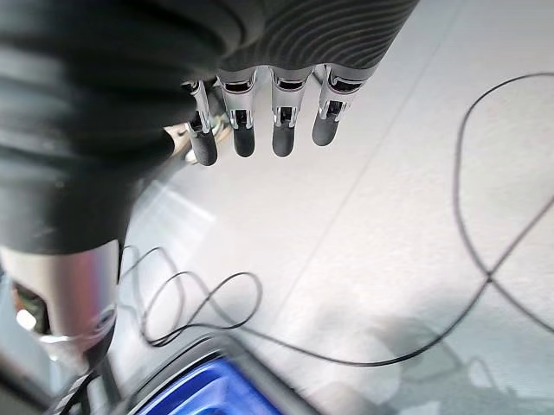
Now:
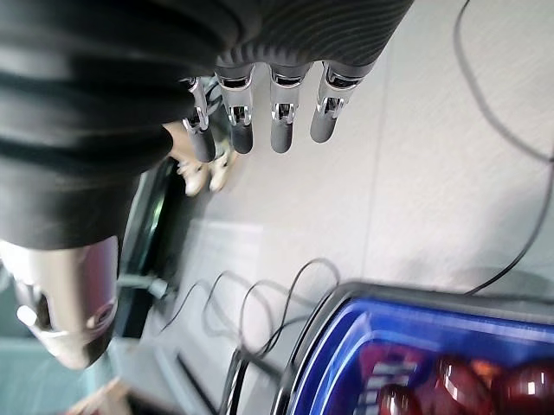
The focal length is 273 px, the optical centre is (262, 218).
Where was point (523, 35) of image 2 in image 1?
[519, 145]
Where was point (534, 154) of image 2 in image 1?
[477, 261]
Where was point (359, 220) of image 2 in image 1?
[302, 252]
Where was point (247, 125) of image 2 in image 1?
on the gripper
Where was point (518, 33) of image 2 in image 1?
[516, 142]
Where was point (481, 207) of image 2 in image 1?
[411, 289]
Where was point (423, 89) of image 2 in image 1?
[412, 155]
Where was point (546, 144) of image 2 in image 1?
[491, 257]
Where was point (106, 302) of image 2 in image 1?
on the gripper
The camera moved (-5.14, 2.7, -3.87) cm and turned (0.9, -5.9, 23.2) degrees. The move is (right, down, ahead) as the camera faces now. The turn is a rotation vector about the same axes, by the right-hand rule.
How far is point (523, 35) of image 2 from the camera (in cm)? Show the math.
In image 1: (519, 145)
Lens distortion: small
Without the rotation = (519, 145) rotated by (-0.9, 5.9, -23.2) degrees = (519, 32)
Shift in x = 519 - 523 = -4 px, too small to triangulate
Depth: about 49.4 cm
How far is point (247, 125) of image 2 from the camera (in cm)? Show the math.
In image 1: it moves with the camera, so can't triangulate
Depth: about 16.8 cm
